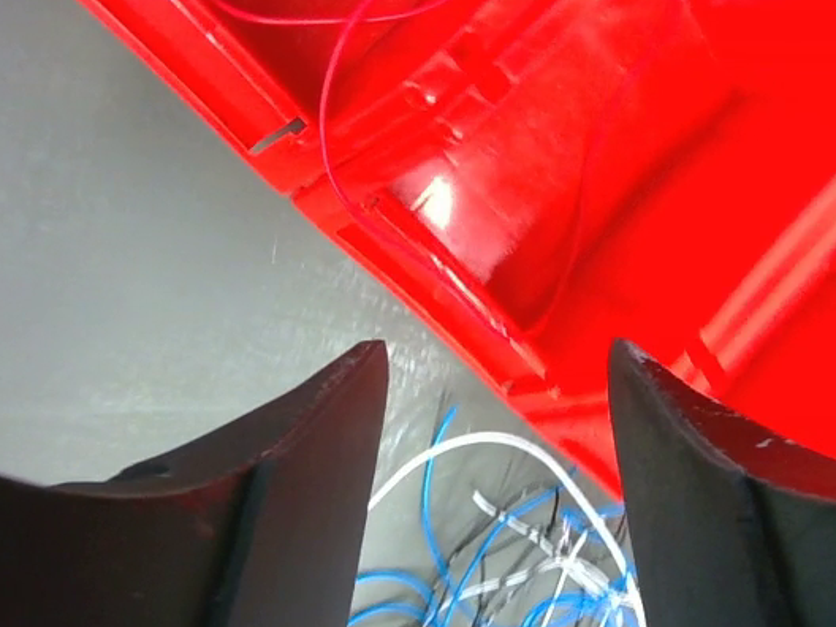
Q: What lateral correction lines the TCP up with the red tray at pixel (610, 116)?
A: 0.048 meters right
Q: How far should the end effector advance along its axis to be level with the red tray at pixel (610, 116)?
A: 0.133 meters
